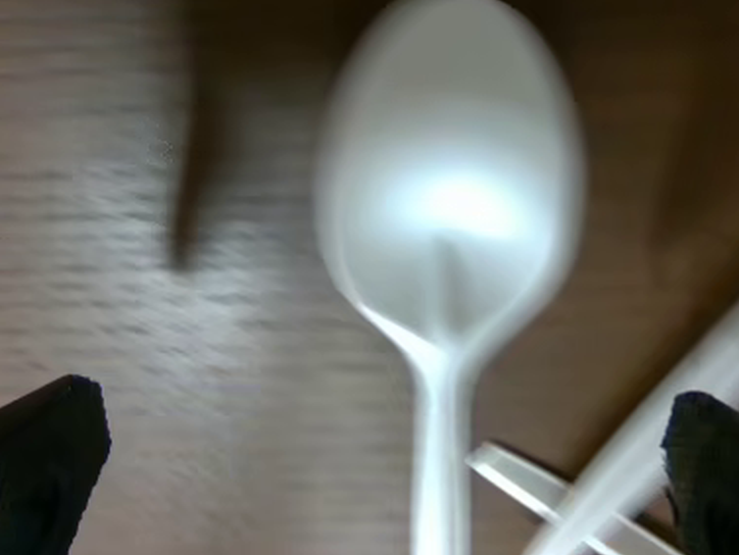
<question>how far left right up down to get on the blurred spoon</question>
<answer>right 1.1 cm, up 2.4 cm</answer>
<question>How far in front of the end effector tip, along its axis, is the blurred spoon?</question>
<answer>2.3 cm</answer>
